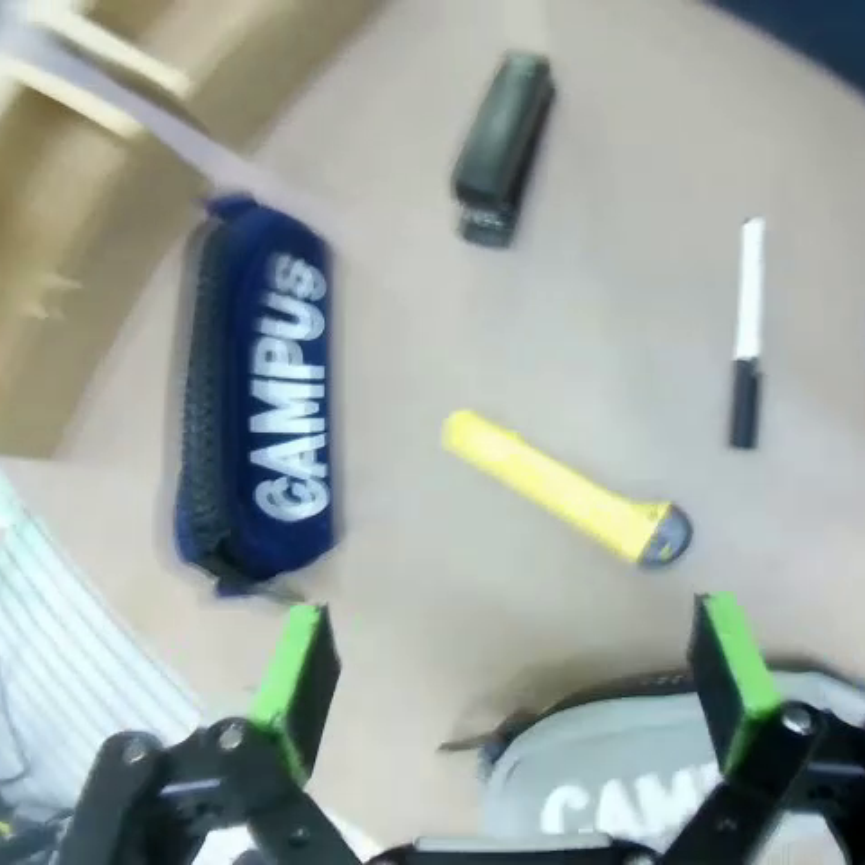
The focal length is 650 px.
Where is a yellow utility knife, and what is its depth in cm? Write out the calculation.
Position in the image: (559, 489)
Endpoints: (442, 437), (685, 548)
Apparent span = sqrt((685 - 442)^2 + (548 - 437)^2) = 267 px
Real span: about 14.8 cm
Distance = focal length * real span / apparent span = 650 * 14.8 / 267 = 36.0 cm
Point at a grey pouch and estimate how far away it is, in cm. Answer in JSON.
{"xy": [678, 784], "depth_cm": 27.4}
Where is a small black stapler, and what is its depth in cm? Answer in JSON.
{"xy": [501, 141], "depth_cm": 32.8}
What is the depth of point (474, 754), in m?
0.348
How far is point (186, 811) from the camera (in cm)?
9.4
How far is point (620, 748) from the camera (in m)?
0.291
